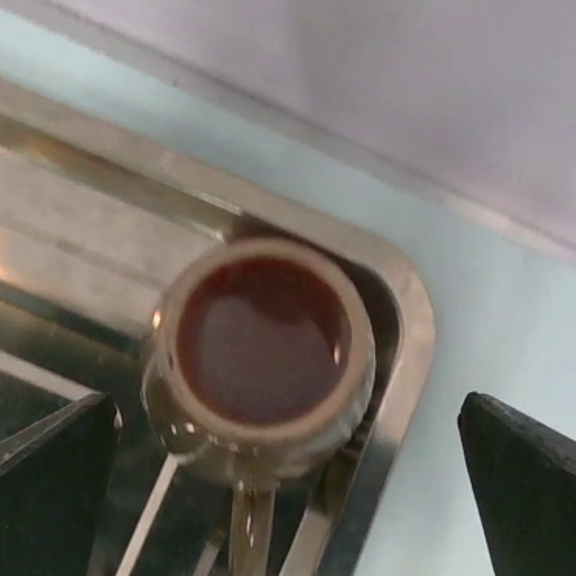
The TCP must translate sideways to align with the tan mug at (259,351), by 0.5cm left.
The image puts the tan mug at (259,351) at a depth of 12.2cm.
